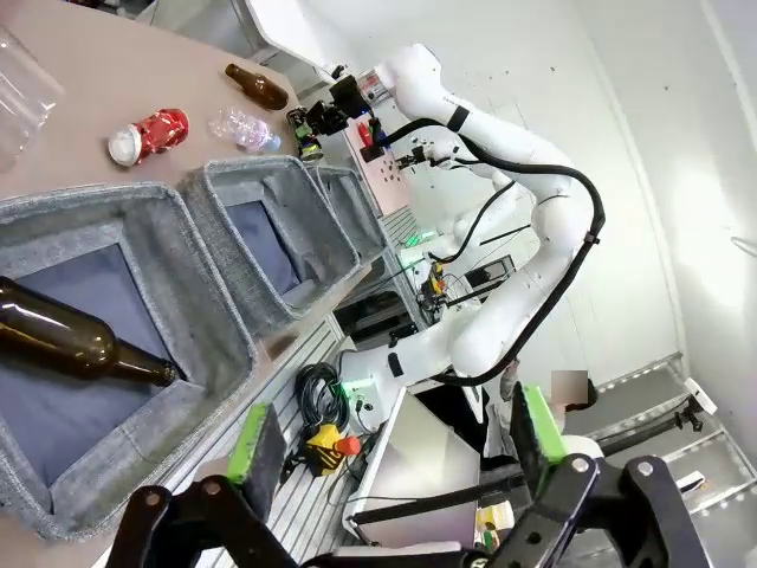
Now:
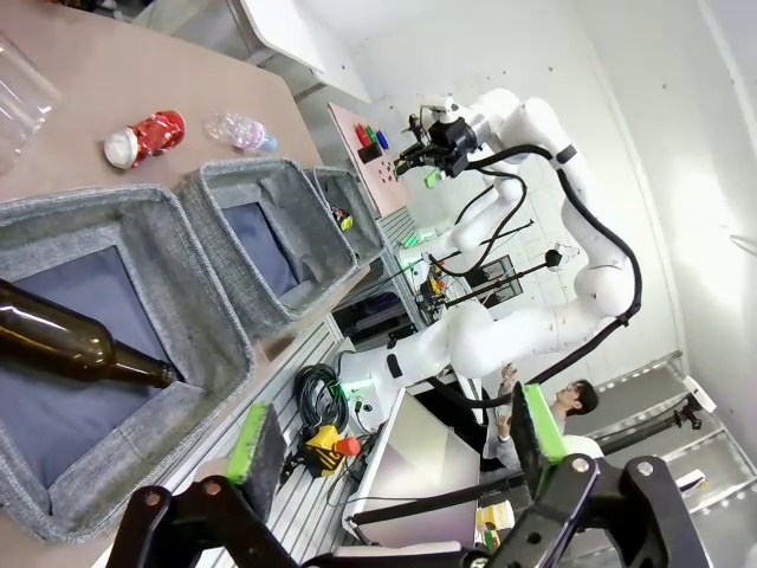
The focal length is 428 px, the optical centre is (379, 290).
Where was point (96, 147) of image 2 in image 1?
[100, 144]
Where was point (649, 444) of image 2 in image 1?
[650, 445]
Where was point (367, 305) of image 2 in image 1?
[368, 304]
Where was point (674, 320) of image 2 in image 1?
[675, 321]
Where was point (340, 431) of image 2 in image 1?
[340, 430]
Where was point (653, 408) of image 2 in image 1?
[653, 409]
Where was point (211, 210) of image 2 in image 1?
[214, 207]
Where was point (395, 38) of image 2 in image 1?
[398, 37]
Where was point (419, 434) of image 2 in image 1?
[419, 434]
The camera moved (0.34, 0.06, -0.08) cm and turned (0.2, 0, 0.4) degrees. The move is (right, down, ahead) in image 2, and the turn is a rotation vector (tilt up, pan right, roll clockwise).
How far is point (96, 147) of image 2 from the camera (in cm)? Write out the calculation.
In image 1: (100, 144)
Lens distortion: too large to triangulate
Estimated depth: about 40.2 cm
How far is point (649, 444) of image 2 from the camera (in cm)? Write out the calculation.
In image 1: (650, 445)
Lens distortion: too large to triangulate
Estimated depth: about 265.7 cm
